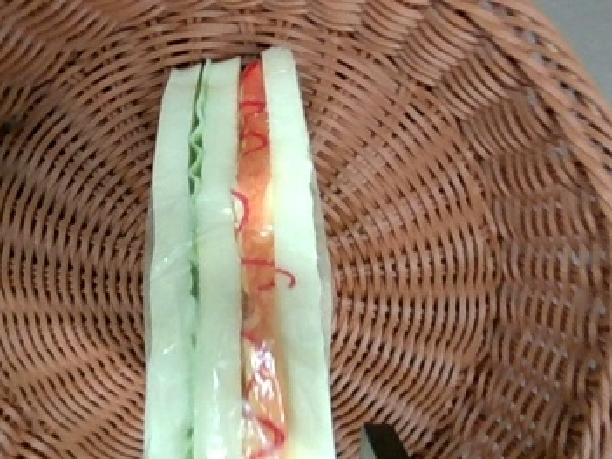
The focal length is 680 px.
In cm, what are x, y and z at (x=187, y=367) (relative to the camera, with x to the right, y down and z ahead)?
(-3.2, 3.6, 18.2)

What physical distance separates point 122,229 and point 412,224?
11.4 centimetres

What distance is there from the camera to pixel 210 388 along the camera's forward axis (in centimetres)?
17.8

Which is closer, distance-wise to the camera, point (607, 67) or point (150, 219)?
point (150, 219)

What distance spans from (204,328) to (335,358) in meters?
0.112

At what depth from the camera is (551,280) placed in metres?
0.261

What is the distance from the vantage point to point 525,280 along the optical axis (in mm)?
273

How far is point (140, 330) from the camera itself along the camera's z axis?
0.279m

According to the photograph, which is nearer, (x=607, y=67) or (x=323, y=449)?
(x=323, y=449)

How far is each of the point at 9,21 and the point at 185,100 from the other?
0.211 feet

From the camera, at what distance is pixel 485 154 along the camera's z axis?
0.868 feet

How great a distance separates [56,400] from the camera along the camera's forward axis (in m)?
0.288

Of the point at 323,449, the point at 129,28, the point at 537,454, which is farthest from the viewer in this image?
the point at 537,454

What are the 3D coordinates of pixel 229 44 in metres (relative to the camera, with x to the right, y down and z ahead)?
(-0.029, -0.070, 0.250)

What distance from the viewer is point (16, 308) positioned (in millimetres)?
275

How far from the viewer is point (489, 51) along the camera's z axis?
223 millimetres

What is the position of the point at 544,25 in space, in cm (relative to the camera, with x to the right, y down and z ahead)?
(7.5, -6.5, 21.3)

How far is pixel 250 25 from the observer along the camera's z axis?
0.248 m

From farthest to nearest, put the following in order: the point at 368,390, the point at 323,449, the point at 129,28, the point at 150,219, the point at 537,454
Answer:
the point at 368,390
the point at 537,454
the point at 129,28
the point at 150,219
the point at 323,449

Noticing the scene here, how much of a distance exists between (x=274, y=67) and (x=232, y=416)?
0.377 feet

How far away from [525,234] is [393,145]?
61 millimetres

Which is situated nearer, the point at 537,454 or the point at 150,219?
the point at 150,219

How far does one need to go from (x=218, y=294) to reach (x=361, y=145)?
99 millimetres
